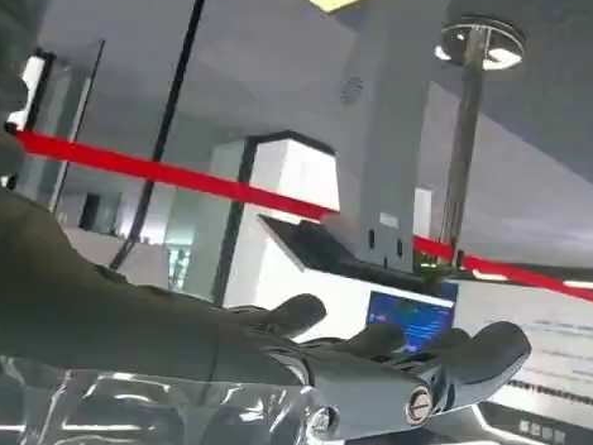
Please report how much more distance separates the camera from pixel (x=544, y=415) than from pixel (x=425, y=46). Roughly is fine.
about 17 feet
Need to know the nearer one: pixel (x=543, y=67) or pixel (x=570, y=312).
pixel (x=543, y=67)
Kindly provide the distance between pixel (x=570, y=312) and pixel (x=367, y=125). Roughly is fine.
about 21 feet
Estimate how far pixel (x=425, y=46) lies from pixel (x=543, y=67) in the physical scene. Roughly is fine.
about 3 feet
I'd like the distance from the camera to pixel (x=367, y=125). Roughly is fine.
about 5 feet
